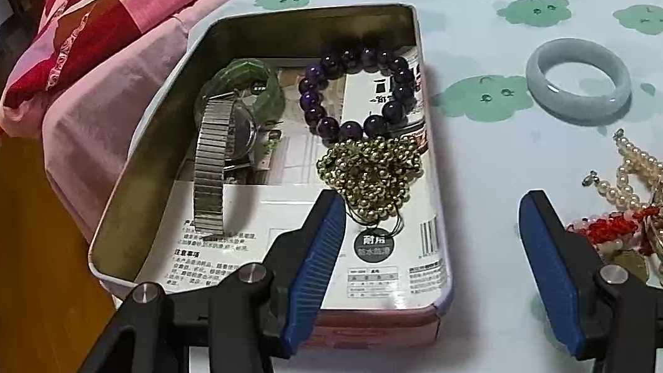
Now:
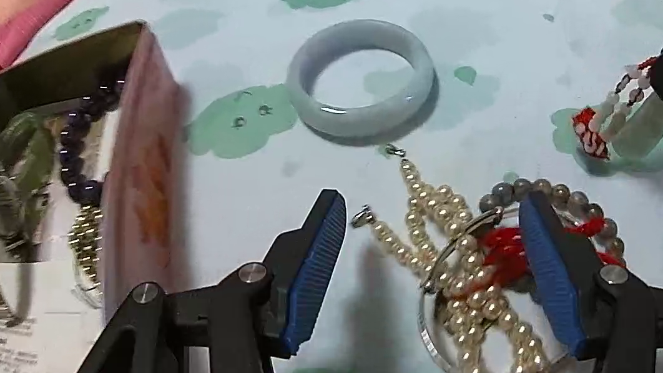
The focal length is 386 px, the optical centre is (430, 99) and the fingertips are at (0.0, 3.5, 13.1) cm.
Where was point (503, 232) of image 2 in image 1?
out of view
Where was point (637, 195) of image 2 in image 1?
out of view
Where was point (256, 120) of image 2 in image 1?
[501, 98]
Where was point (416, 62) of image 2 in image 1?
[619, 76]
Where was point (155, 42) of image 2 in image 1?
[418, 26]
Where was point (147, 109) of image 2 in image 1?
[423, 76]
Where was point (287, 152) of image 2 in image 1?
[530, 123]
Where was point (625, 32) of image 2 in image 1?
out of view
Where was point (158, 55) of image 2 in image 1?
[419, 36]
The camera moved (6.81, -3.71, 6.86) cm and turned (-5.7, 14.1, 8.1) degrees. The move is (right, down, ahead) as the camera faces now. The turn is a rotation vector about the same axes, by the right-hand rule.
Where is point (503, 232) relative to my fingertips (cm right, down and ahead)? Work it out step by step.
Match in image 1: out of view, so can't triangulate
Depth by eye: about 13.0 cm
Right of the camera: about 2.6 cm
Down from the camera: about 4.7 cm
From the fingertips = (right, down, depth) - fingertips = (2.6, 4.7, 13.0) - (0.0, 3.5, 13.1) = (2.6, 1.2, -0.1) cm
Between the fingers? maybe
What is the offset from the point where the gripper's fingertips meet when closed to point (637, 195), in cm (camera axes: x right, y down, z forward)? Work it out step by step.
Match in image 1: out of view, so can't triangulate
Depth by eye: about 14.8 cm
Right of the camera: about 9.1 cm
Down from the camera: about 4.2 cm
From the fingertips = (right, down, depth) - fingertips = (9.1, 4.2, 14.8) - (0.0, 3.5, 13.1) = (9.1, 0.7, 1.7) cm
Between the fingers? no
